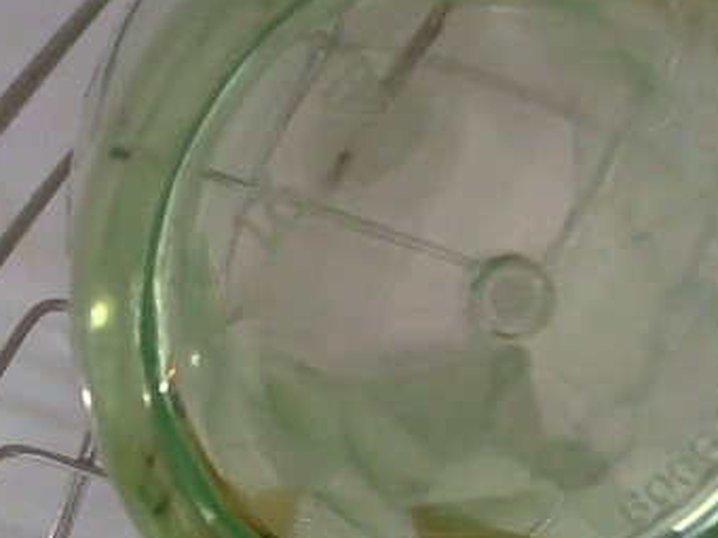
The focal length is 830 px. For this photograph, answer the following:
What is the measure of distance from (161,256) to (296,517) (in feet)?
0.070

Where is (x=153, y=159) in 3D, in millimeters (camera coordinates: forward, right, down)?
(60, -15, -8)

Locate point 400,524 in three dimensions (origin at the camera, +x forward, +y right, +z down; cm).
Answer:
(6.2, 0.3, 1.9)

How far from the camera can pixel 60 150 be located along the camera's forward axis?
0.150m

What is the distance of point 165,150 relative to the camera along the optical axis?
0.060 m

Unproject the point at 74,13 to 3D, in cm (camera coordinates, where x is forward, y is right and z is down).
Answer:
(14.0, -4.9, -4.4)

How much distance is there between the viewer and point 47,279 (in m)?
0.159

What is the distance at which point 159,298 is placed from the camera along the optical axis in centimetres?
6.0

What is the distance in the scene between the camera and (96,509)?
7.08 inches

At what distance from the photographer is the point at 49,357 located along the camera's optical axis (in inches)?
6.52

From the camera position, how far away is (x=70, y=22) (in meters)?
0.141

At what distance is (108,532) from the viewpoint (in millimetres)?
182

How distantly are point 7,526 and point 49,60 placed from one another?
0.341 ft

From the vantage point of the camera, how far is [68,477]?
17.6 cm

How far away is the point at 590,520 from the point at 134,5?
11.2 cm

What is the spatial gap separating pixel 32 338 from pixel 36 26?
6.1 cm

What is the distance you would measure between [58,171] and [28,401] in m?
0.051
